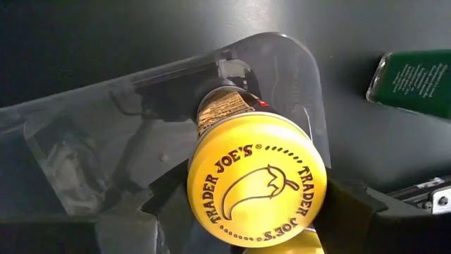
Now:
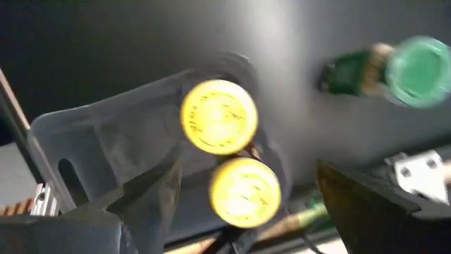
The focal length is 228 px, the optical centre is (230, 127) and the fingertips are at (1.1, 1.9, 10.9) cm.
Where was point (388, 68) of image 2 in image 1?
out of view
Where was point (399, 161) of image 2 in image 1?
[438, 189]
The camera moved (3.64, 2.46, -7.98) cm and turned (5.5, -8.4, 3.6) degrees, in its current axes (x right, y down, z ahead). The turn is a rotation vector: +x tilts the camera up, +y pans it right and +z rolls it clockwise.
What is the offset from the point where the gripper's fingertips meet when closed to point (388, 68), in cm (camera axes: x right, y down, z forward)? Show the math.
Match in image 1: out of view, so can't triangulate
Depth ~ 15.7 cm
Right of the camera = (x - centre x) * depth / focal length = (388 - 230) * 15.7 / 228 = 10.9 cm
Down from the camera = (y - centre y) * depth / focal length = (68 - 127) * 15.7 / 228 = -4.1 cm
Offset = (right, down, depth) - fingertips = (10.9, -4.1, 15.7) - (1.1, 1.9, 10.9) = (9.8, -6.0, 4.8) cm
Between the fingers? no
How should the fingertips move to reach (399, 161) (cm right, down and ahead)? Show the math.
Match in image 1: (438, 189)
Lens distortion: small
Without the rotation = (438, 189) rotated by (-5.5, 8.4, -3.6) degrees = (523, 209)
Disparity in x = 523 - 399 = 124 px
Pixels from centre = 523 - 230 = 293 px
Depth = (focal length * move right - pixels from centre * move ahead) / disparity = (228 * 3.64 - 293 * (-7.98)) / 124 = (829.92 - (-2338.14)) / 124 = 3168.06 / 124 = 25.5 cm
Right of the camera ~ 19.2 cm
Down from the camera ~ 3.8 cm
Offset = (right, down, depth) - fingertips = (19.2, 3.8, 25.5) - (1.1, 1.9, 10.9) = (18.1, 1.9, 14.6) cm
Between the fingers? no
